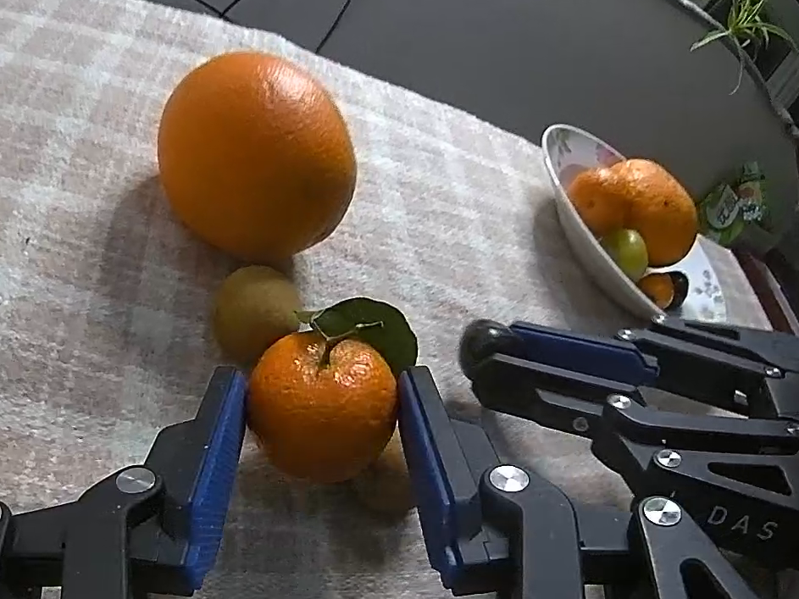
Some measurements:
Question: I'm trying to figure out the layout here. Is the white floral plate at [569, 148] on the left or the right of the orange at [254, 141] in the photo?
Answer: Right

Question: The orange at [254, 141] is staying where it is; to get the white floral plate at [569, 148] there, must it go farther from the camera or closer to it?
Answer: Closer

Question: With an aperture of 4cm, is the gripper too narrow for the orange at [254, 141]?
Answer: Yes

